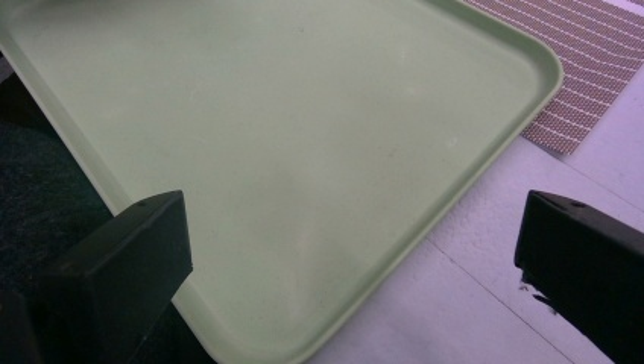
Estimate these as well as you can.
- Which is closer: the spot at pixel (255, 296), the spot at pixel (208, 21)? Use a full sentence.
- Looking at the spot at pixel (255, 296) and the spot at pixel (208, 21), what sits nearer the lens is the spot at pixel (255, 296).
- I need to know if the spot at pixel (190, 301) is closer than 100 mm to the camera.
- No
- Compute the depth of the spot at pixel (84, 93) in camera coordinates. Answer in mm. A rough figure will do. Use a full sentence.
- From the viewpoint of this photo, the spot at pixel (84, 93) is 237 mm away.
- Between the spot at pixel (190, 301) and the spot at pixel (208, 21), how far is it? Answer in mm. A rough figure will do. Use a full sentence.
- The direct distance between the spot at pixel (208, 21) and the spot at pixel (190, 301) works out to 215 mm.
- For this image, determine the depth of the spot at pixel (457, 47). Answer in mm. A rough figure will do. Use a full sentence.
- Seen from the camera, the spot at pixel (457, 47) lies at a depth of 232 mm.
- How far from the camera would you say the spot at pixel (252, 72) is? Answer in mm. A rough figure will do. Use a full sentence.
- The distance from the camera to the spot at pixel (252, 72) is 236 mm.
